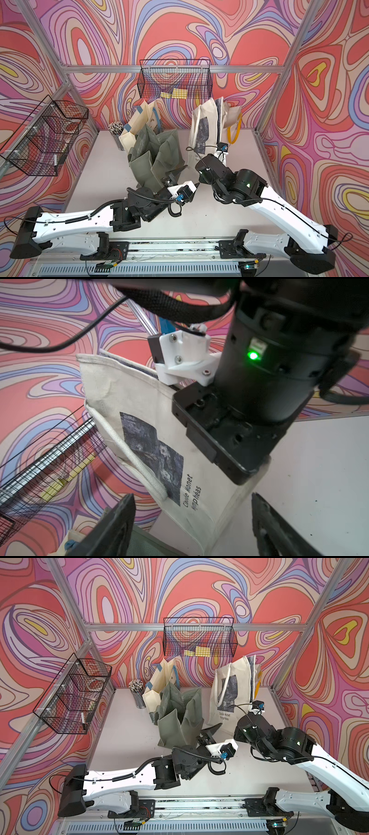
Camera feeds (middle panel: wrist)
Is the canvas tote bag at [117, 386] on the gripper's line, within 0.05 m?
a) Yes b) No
b) No
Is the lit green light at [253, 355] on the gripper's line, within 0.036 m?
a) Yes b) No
b) No
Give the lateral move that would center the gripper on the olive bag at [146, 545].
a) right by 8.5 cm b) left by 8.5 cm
b) left by 8.5 cm
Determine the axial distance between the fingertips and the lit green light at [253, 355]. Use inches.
0.7 in
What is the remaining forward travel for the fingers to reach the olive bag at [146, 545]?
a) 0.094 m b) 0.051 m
a) 0.094 m
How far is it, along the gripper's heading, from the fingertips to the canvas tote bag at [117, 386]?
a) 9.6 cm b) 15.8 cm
b) 15.8 cm
